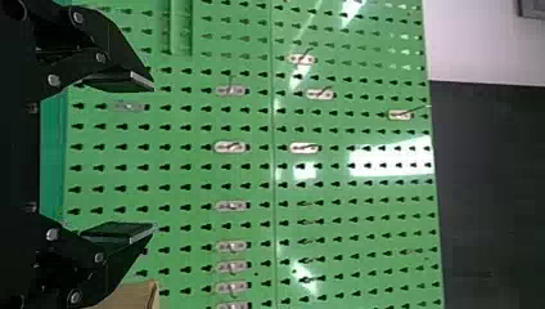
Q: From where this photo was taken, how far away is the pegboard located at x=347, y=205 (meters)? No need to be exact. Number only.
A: 0.85
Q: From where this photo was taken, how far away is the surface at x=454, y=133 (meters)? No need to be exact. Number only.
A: 1.02
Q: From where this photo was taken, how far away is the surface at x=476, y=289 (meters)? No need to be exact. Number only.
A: 1.01
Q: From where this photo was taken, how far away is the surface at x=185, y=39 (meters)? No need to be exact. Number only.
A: 0.81
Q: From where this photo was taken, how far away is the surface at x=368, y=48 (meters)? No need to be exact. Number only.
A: 0.91
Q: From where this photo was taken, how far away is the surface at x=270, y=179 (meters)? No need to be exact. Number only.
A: 0.81
